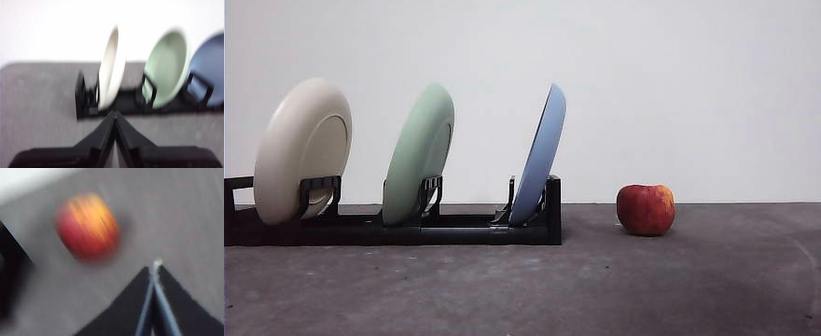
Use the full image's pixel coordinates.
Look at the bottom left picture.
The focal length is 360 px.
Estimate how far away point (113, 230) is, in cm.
45.9
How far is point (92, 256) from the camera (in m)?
0.446
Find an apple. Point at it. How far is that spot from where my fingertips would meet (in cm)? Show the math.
Where the fingertips would meet: at (154, 275), depth ≈ 13.4 cm
Apple: at (86, 225), depth ≈ 43.6 cm
Ahead = object depth − fingertip depth = 43.6 − 13.4 = 30.2 cm
Right of the fingertips ≈ -8.3 cm
Down from the fingertips ≈ -0.2 cm
Distance = √(ahead² + right² + down²) = √(30.2² + (-8.3)² + (-0.2)²) = 31.3 cm
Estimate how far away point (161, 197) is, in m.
0.546
